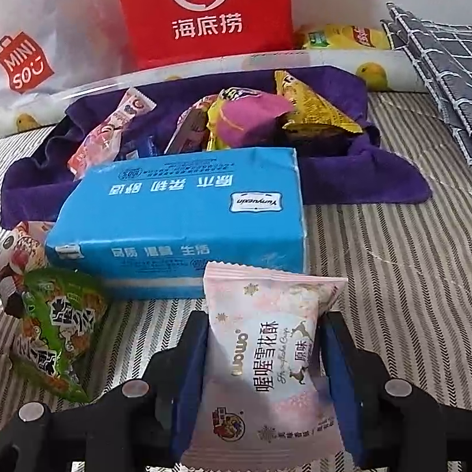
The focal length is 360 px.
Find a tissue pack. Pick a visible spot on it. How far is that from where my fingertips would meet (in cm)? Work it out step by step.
Where the fingertips would meet: at (268, 328), depth ≈ 12.9 cm
Tissue pack: at (185, 223), depth ≈ 18.5 cm
Forward = object depth - fingertip depth = 18.5 - 12.9 = 5.6 cm
Right of the fingertips ≈ -4.3 cm
Down from the fingertips ≈ -4.0 cm
Distance = sqrt(forward^2 + right^2 + down^2) = sqrt(5.6^2 + (-4.3)^2 + (-4.0)^2) = 8.1 cm
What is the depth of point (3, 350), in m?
0.192
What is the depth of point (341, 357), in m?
0.092
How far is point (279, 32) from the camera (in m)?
0.413
